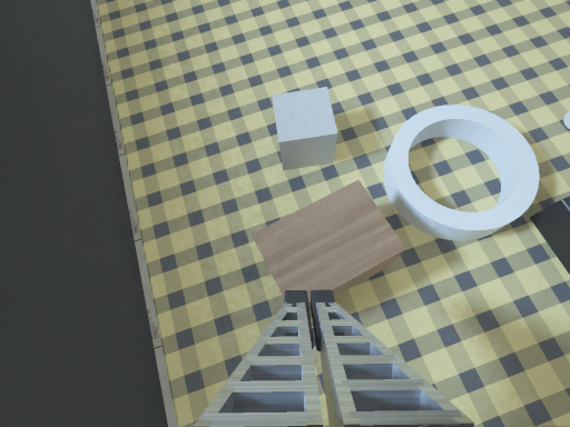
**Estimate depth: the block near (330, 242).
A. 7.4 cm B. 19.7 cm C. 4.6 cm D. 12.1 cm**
B.

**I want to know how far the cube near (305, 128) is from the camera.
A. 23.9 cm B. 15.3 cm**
A.

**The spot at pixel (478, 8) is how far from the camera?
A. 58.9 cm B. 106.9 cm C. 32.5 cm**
C.

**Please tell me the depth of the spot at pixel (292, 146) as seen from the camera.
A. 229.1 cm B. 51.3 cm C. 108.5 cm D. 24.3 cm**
D.

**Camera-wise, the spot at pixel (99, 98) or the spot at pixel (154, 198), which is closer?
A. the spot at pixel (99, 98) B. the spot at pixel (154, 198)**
B.

